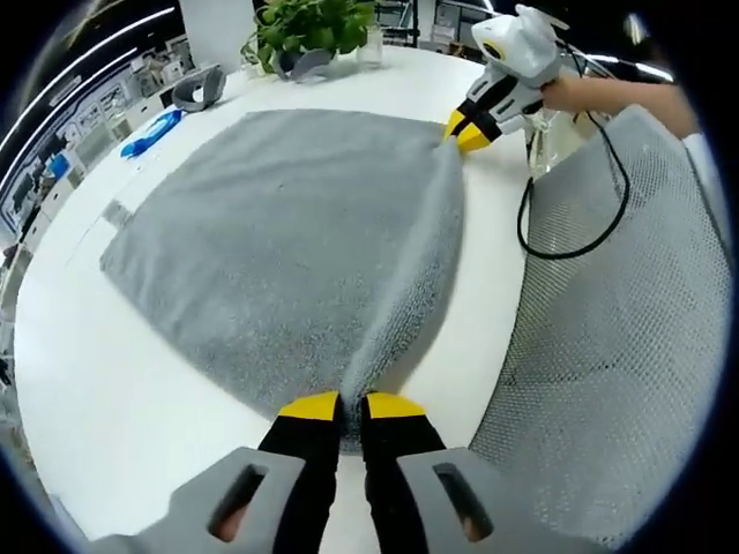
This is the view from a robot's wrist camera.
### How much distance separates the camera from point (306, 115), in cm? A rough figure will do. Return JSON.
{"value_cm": 28}

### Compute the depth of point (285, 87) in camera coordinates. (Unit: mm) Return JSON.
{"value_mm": 413}

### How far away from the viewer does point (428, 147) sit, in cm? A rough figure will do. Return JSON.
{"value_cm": 23}

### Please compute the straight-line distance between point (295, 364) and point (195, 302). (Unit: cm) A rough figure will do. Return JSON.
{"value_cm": 9}

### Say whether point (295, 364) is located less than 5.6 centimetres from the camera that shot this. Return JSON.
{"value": false}

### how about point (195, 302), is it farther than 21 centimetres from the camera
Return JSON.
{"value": false}

